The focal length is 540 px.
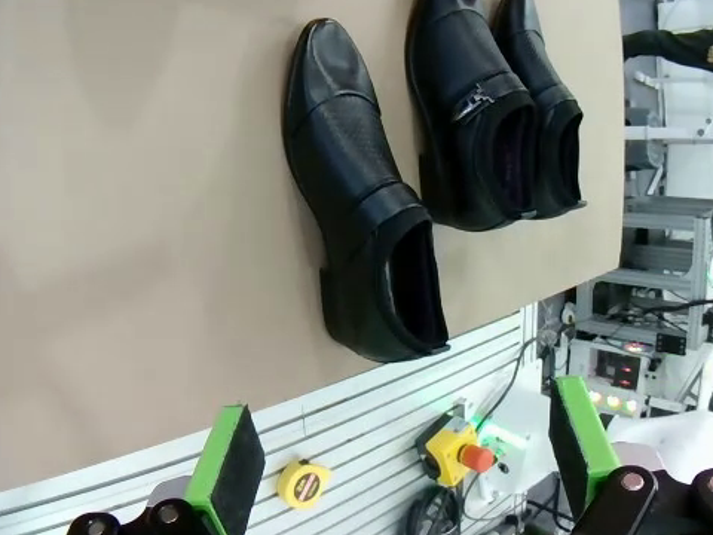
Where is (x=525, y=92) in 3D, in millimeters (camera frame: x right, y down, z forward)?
(149, -156, 448)

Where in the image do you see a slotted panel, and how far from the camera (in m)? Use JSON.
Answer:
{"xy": [366, 407], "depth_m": 0.704}

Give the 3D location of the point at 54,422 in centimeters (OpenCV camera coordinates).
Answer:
(-20.3, 10.4, 31.3)

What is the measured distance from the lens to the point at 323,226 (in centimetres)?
41.1

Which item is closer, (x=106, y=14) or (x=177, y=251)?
(x=106, y=14)

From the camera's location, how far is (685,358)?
2339 millimetres

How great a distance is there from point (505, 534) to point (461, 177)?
0.80 metres

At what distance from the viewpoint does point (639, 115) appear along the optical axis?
2.52m

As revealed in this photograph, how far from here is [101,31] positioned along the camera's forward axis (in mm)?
300

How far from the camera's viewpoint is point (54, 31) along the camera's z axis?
0.914ft

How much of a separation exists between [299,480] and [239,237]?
354 millimetres

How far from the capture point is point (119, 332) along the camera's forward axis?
0.34 meters

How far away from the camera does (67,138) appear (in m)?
0.30

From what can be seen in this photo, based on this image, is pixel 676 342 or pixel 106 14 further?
pixel 676 342

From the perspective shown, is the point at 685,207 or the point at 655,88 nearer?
the point at 685,207

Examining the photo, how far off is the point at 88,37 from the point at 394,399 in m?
0.60

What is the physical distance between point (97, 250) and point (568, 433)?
30.3cm

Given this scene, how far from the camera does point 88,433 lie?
0.33 metres
